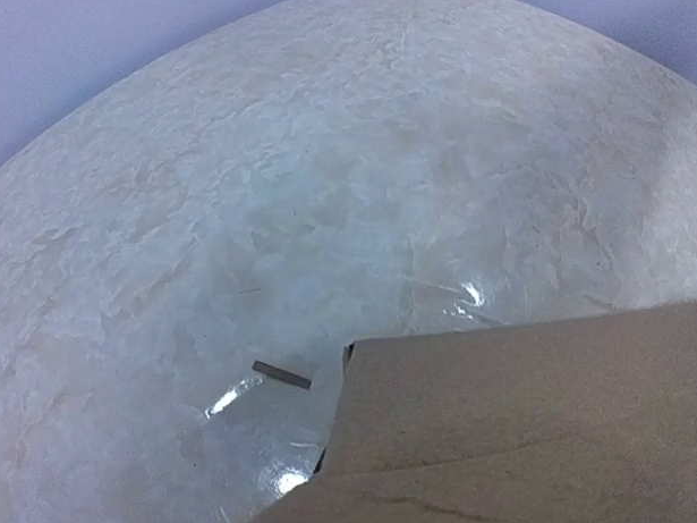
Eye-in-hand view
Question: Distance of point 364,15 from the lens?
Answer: roughly 438 millimeters

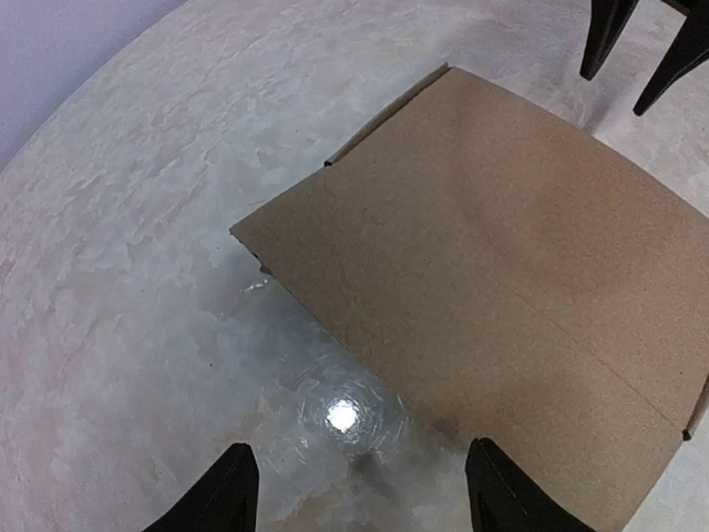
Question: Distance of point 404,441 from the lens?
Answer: roughly 161 millimeters

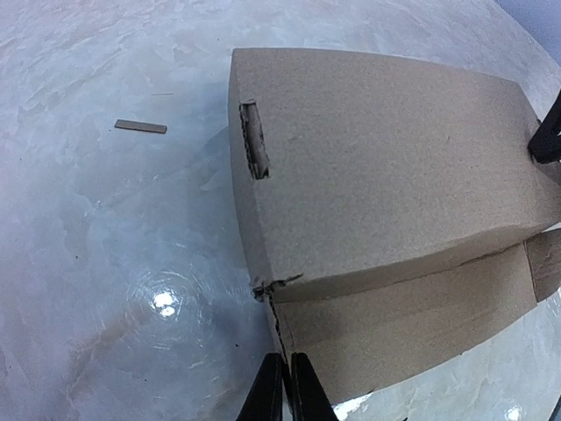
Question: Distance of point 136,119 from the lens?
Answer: roughly 150 millimeters

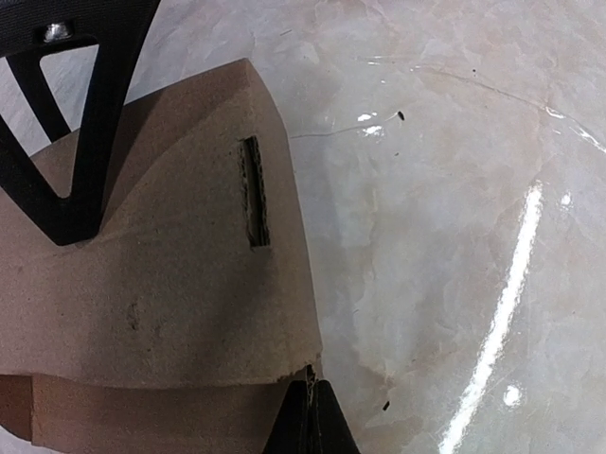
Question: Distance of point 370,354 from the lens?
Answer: roughly 116 millimeters

